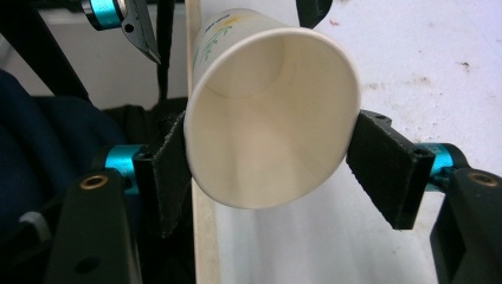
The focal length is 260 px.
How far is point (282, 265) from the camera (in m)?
0.17
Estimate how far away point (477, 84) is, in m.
0.24
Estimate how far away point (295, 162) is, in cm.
11.2
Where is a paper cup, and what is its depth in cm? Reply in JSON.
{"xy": [269, 118], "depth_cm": 13.5}
